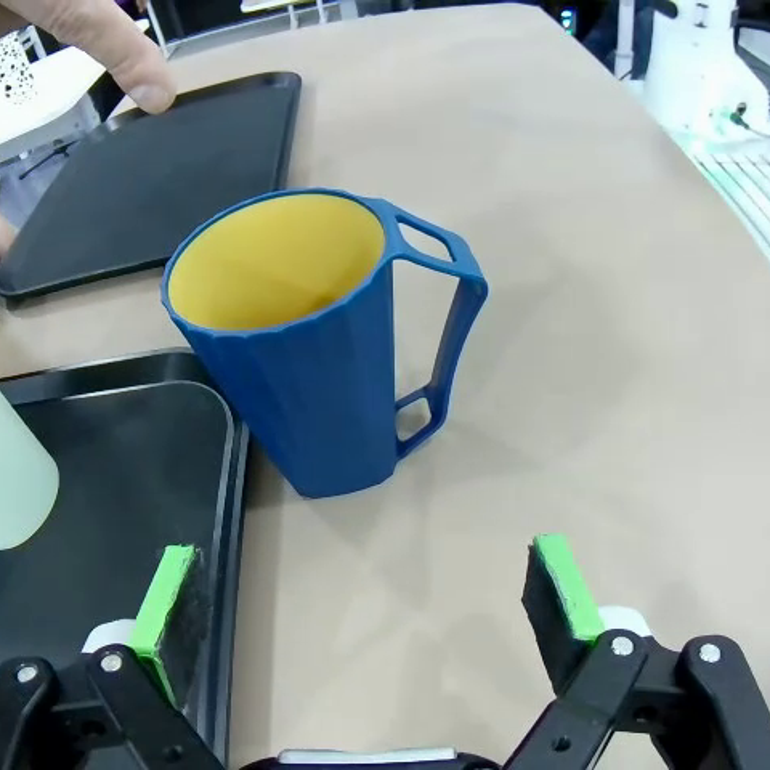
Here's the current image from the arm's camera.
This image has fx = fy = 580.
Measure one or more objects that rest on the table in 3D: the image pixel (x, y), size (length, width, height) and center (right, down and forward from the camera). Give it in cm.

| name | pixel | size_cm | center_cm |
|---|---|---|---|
| blue mug | [284, 297] | [20.9, 9.9, 11.8] | [0.7, -5.2, 26.2] |

